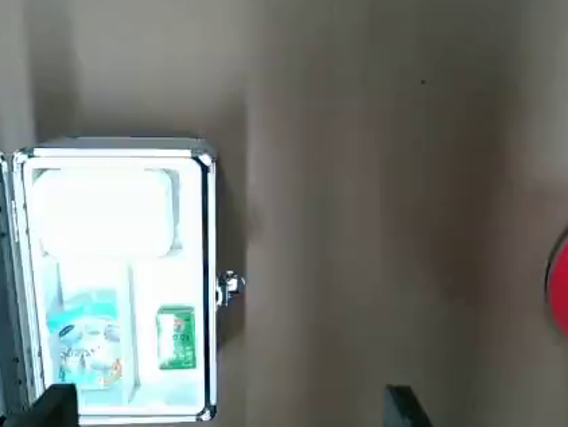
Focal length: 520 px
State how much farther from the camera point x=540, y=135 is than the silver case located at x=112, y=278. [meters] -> approximately 0.114 m
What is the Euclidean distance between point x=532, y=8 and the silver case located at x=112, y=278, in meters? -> approximately 0.498 m
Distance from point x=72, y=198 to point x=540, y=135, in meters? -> approximately 0.487 m
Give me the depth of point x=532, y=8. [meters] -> approximately 0.549 m
